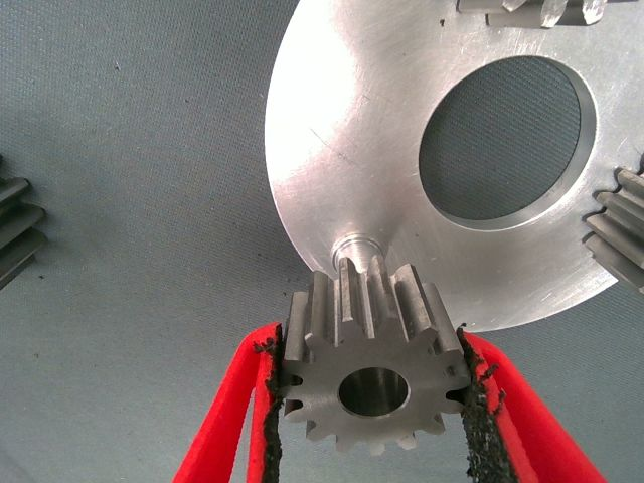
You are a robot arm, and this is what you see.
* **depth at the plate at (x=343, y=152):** 113mm
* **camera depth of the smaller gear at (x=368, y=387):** 91mm
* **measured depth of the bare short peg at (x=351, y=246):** 125mm
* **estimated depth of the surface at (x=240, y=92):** 110mm
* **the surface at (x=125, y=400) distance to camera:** 173mm
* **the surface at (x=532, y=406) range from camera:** 69mm
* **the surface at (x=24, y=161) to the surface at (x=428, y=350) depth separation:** 37mm
